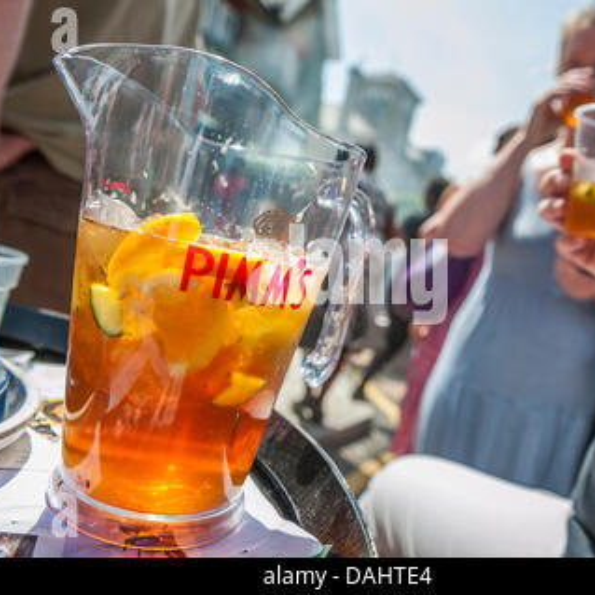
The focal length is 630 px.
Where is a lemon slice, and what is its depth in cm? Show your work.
Pixel: (185, 319)
Opposite edges: (153, 275), (213, 357)
Apparent span = √((213 − 153)² + (357 − 275)²) = 102 px
True span ≈ 4.3 cm
Distance = focal length × true span / apparent span = 630 × 4.3 / 102 = 26.6 cm
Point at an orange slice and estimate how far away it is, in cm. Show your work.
Pixel: (152, 249)
Opposite edges: (109, 280), (196, 217)
Apparent span = √((196 − 109)² + (280 − 217)²) = 107 px
True span ≈ 4.5 cm
Distance = focal length × true span / apparent span = 630 × 4.5 / 107 = 26.5 cm
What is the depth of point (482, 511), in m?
0.559
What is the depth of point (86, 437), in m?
0.282
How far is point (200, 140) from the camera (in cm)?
32.8
